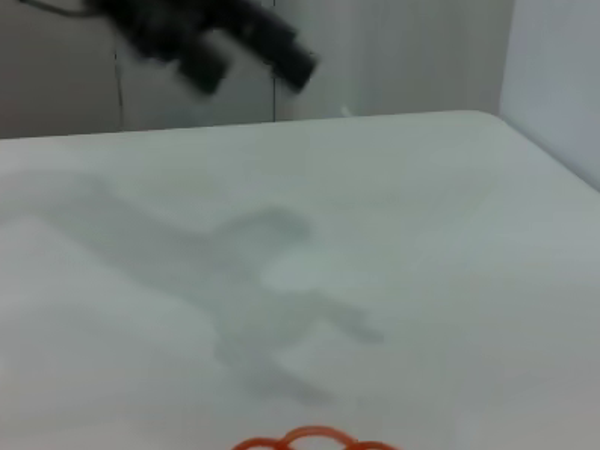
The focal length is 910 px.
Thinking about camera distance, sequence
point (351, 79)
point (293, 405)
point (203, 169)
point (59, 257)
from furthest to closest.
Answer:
point (351, 79), point (203, 169), point (59, 257), point (293, 405)

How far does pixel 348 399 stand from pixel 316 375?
0.088 feet

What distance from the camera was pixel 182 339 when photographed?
0.536 m

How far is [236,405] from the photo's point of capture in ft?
1.589

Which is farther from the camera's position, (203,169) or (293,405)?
(203,169)

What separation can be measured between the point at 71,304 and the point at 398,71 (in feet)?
2.688

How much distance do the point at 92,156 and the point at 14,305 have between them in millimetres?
231

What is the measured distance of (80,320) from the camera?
54.9cm

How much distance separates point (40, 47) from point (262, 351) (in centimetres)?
128.0

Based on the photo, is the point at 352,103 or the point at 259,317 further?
the point at 352,103

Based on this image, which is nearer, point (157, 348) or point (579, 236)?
point (157, 348)

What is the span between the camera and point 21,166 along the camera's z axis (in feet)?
2.427

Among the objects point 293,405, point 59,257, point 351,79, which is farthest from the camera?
point 351,79

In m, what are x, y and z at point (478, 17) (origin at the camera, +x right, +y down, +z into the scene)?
(0.208, -0.242, 1.072)

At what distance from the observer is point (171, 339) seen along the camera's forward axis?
53.6 cm

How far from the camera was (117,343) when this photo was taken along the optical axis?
0.530 meters

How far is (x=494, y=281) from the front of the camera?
616 millimetres

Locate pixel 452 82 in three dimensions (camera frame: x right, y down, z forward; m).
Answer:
(0.191, -0.178, 1.146)

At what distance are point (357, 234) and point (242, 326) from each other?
149mm

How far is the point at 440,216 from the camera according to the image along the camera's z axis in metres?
0.703

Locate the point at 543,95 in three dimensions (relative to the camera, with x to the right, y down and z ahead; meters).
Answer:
(0.225, -0.119, 0.848)

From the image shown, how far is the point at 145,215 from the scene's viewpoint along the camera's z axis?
2.222 feet

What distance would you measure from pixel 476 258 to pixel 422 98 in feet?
2.029
